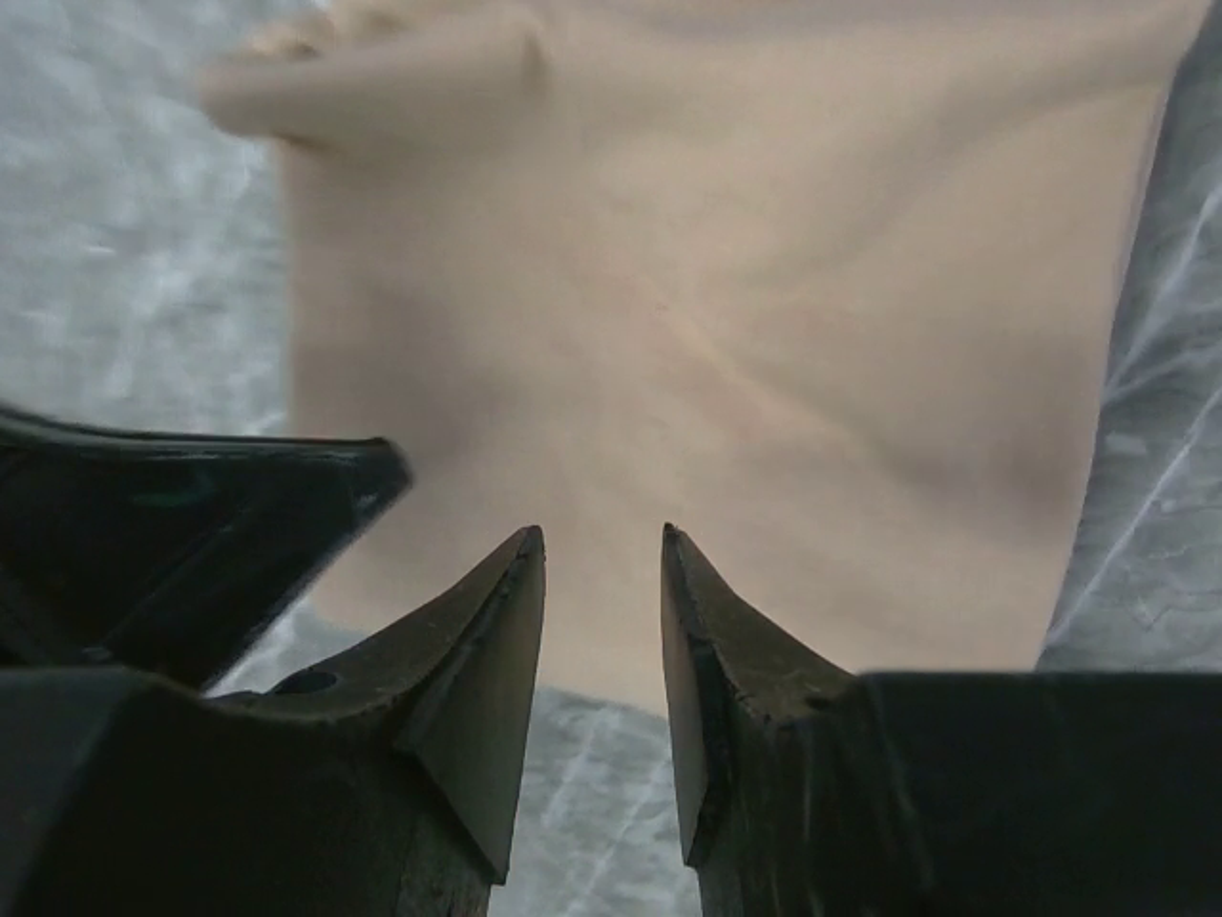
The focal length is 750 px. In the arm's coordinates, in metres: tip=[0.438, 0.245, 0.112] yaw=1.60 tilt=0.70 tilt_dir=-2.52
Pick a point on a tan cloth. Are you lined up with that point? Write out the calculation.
Tan cloth: at (757, 276)
Spot straight below the gripper: (724, 445)
Offset right in the picture ≈ 0.008 m
Offset up in the picture ≈ 0.048 m
Picture right, in the arm's axes = (cos(yaw), sin(yaw)) = (cos(1.60), sin(1.60)) = (-0.029, 1.000)
Picture up, in the arm's axes = (-sin(yaw), cos(yaw)) = (-1.000, -0.029)
Move = offset right · picture right + offset up · picture up = 0.008 · (-0.029, 1.000) + 0.048 · (-1.000, -0.029) = (-0.048, 0.007) m
Goal = tip + move = (0.438, 0.245) + (-0.048, 0.007) = (0.390, 0.252) m
Distance to move = √((-0.048)² + 0.007²) = 0.049 m
Lined up (within 0.02 m)? 0.049 ≥ 0.02, so no
